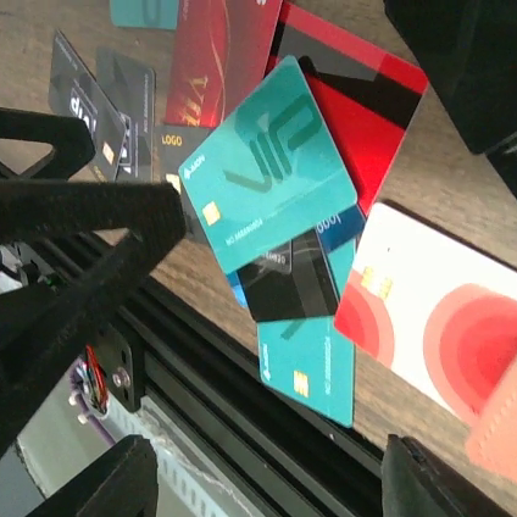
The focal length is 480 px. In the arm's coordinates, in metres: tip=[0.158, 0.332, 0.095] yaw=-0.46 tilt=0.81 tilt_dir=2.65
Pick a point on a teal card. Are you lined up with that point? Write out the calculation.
Teal card: pixel (266, 177)
Going straight down, the gripper lands at: (462, 330)
Gap right in the image ≈ -0.083 m
Gap up in the image ≈ 0.036 m
Image right, in the arm's axes = (cos(yaw), sin(yaw)) = (cos(-0.46), sin(-0.46)) = (0.896, -0.444)
Image up, in the arm's axes = (-sin(yaw), cos(yaw)) = (0.444, 0.896)
Move = gap right × image right + gap up × image up = -0.083 × (0.896, -0.444) + 0.036 × (0.444, 0.896) = (-0.058, 0.069) m
Goal = tip + move = (0.158, 0.332) + (-0.058, 0.069) = (0.100, 0.401) m
Distance to move = √((-0.058)² + 0.069²) = 0.090 m
Lined up (within 0.02 m)? 0.090 ≥ 0.02, so no
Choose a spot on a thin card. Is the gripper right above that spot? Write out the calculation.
Thin card: pixel (127, 79)
Going straight down, the gripper lands at: (462, 330)
Gap right in the image ≈ -0.182 m
Gap up in the image ≈ 0.072 m
Image right, in the arm's axes = (cos(yaw), sin(yaw)) = (cos(-0.46), sin(-0.46)) = (0.896, -0.444)
Image up, in the arm's axes = (-sin(yaw), cos(yaw)) = (0.444, 0.896)
Move = gap right × image right + gap up × image up = -0.182 × (0.896, -0.444) + 0.072 × (0.444, 0.896) = (-0.131, 0.145) m
Goal = tip + move = (0.158, 0.332) + (-0.131, 0.145) = (0.027, 0.477) m
Distance to move = √((-0.131)² + 0.145²) = 0.195 m
Lined up (within 0.02 m)? 0.195 ≥ 0.02, so no
